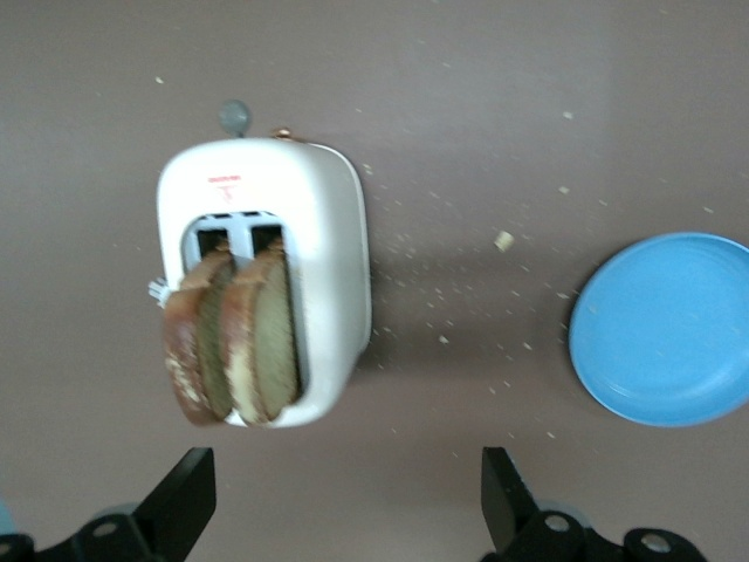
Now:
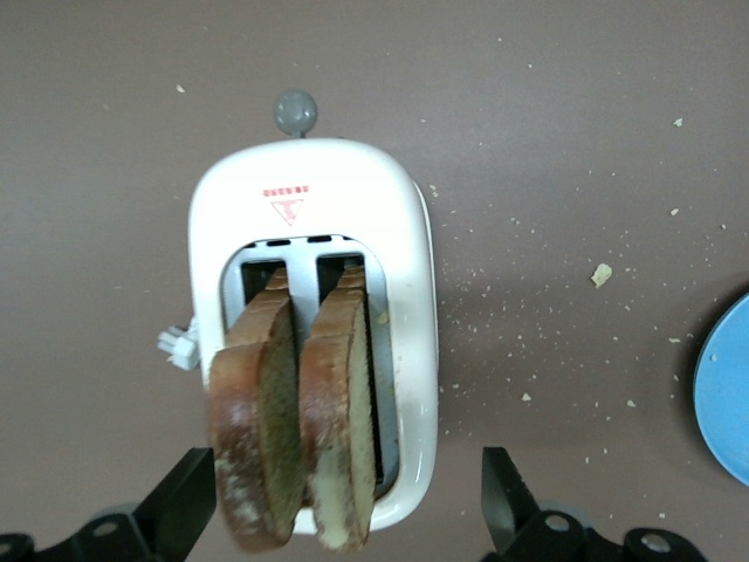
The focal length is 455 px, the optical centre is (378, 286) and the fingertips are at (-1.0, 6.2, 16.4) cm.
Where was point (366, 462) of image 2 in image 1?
[282, 372]
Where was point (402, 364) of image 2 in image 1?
[311, 306]
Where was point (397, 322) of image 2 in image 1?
[307, 276]
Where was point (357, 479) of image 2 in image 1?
[264, 377]
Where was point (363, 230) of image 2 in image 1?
[280, 208]
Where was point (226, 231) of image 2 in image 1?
[183, 207]
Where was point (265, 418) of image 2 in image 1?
[204, 336]
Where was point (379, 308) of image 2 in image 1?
[295, 265]
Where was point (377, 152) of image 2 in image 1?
[292, 149]
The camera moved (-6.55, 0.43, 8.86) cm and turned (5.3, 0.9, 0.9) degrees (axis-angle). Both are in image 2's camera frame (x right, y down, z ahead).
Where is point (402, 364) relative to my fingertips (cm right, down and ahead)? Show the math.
In image 1: (311, 306)
Lens distortion: small
Corrected for the turn = (311, 306) rotated by (-5.3, -0.9, -0.9) degrees = (304, 350)
Shift in x = 304 − 402 = -98 px
Pixels from centre = 304 − 378 = -74 px
Depth = (focal length × move right − pixels from centre × move ahead) ÷ shift = (455 × (-6.55) − (-74) × 8.86) ÷ (-98) = (-2980.25 − (-655.64)) ÷ (-98) = -2324.61 ÷ (-98) = 23.7 cm
Right of the camera = (x − centre x) × depth ÷ focal length = (402 − 378) × 23.7 ÷ 455 = 1.3 cm
Down from the camera = (y − centre y) × depth ÷ focal length = (364 − 286) × 23.7 ÷ 455 = 4.1 cm
From the fingertips = (right, down, depth) − fingertips = (1.3, 4.1, 23.7) − (-1.0, 6.2, 16.4) = (2.3, -2.1, 7.3) cm
Between the fingers? no
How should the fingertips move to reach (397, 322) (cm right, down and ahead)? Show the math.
In image 1: (307, 276)
Lens distortion: small
Corrected for the turn = (307, 276) rotated by (-5.3, -0.9, -0.9) degrees = (300, 319)
Shift in x = 300 − 397 = -97 px
Pixels from centre = 300 − 378 = -78 px
Depth = (focal length × move right − pixels from centre × move ahead) ÷ shift = (455 × (-6.55) − (-78) × 8.86) ÷ (-97) = (-2980.25 − (-691.08)) ÷ (-97) = -2289.17 ÷ (-97) = 23.6 cm
Right of the camera = (x − centre x) × depth ÷ focal length = (397 − 378) × 23.6 ÷ 455 = 1.0 cm
Down from the camera = (y − centre y) × depth ÷ focal length = (322 − 286) × 23.6 ÷ 455 = 1.9 cm
From the fingertips = (right, down, depth) − fingertips = (1.0, 1.9, 23.6) − (-1.0, 6.2, 16.4) = (2.0, -4.3, 7.2) cm
Between the fingers? no
